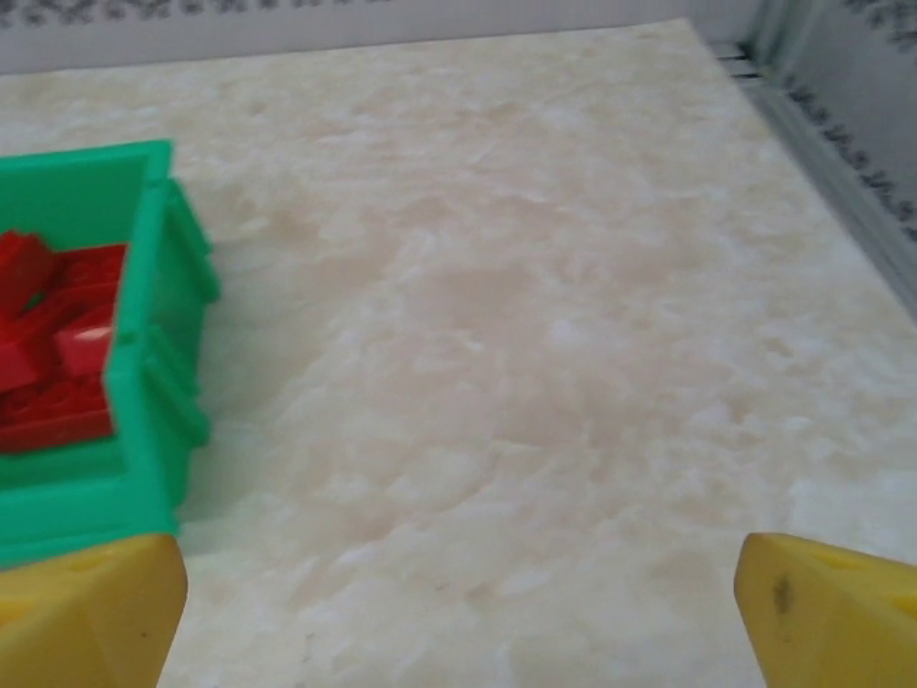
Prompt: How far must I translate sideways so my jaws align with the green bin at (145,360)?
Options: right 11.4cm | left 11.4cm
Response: left 11.4cm

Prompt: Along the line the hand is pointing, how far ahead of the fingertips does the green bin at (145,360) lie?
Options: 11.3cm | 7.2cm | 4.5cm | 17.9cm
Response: 11.3cm

